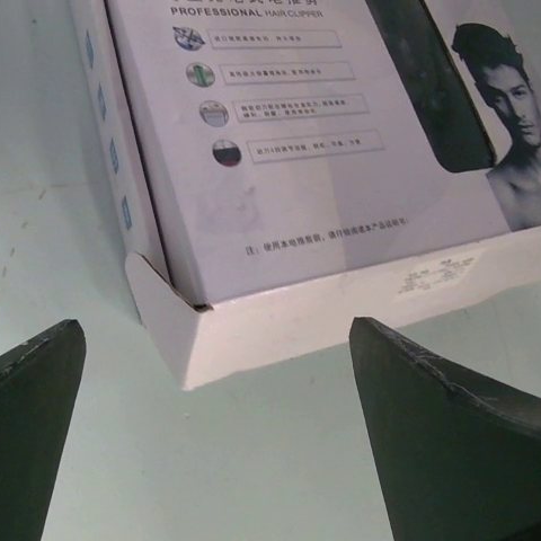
* **the white box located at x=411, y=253 depth along approach from the fingertips:** 7.1 cm.
* **the white box lateral side relative to the gripper:** Right.
